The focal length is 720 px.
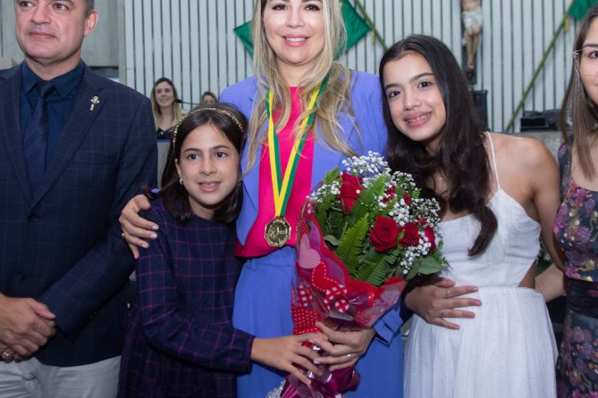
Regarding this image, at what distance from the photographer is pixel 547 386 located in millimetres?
1818

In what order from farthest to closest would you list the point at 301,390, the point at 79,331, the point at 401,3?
the point at 401,3 > the point at 79,331 > the point at 301,390

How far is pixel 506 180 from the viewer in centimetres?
191

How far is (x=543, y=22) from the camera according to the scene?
9363mm

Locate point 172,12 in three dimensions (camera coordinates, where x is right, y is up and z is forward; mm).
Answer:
(-1796, 2650, 10174)

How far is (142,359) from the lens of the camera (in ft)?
6.21

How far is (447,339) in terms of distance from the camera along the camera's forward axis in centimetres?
188

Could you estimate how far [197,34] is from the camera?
33.3ft

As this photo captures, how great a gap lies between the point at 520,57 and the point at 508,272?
8184 millimetres

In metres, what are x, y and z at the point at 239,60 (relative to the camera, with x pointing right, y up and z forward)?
(-0.84, 1.96, 10.12)

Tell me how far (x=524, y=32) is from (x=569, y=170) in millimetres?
8220

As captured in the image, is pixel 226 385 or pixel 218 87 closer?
pixel 226 385

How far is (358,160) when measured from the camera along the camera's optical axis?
1684mm

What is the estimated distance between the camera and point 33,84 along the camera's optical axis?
6.70 feet

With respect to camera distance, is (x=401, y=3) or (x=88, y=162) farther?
(x=401, y=3)

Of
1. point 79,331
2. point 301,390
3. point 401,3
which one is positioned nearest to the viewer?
point 301,390

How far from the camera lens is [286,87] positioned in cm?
203

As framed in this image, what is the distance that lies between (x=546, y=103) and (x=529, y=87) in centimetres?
33

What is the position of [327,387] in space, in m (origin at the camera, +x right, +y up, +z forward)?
(0.07, -0.45, 1.70)

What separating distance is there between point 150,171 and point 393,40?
7.98 m

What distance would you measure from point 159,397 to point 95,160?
66 cm

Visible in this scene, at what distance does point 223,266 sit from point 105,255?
0.33 m

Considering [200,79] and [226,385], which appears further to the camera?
[200,79]
